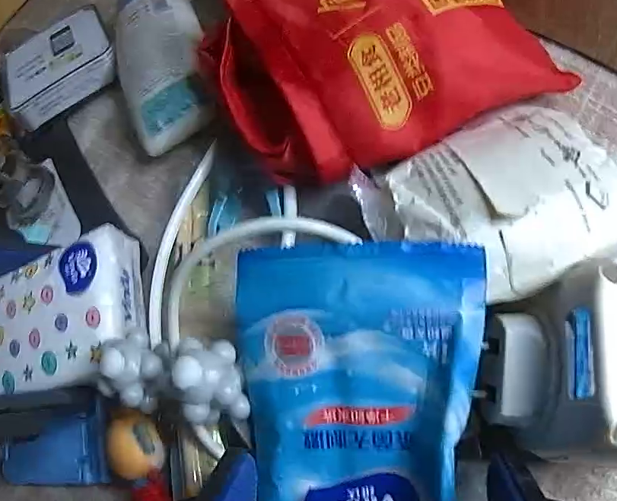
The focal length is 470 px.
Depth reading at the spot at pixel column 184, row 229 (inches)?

7 in.

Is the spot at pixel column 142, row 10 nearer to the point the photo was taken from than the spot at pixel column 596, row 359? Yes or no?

No.

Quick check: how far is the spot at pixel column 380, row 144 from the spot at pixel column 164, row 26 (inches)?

5 in.

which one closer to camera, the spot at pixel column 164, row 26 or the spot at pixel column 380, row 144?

The spot at pixel column 380, row 144.

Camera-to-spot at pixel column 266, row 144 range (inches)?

6 in.

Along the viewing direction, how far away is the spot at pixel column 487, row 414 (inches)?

5 in.

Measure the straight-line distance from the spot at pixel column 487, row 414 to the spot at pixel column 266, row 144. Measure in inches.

4 in.

